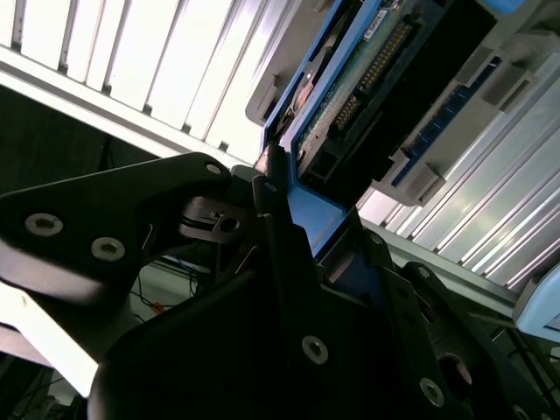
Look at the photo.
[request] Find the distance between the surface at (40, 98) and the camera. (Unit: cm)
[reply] About 32.4 cm from the camera.
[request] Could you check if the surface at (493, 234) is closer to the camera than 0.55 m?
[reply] Yep
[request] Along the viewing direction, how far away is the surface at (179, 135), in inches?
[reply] The camera is 13.5 in from the surface at (179, 135).
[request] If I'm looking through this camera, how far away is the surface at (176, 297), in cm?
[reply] I'd say 142.3 cm.
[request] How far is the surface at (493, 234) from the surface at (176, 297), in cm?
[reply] My estimate is 126.9 cm.
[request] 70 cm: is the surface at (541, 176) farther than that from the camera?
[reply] Nope
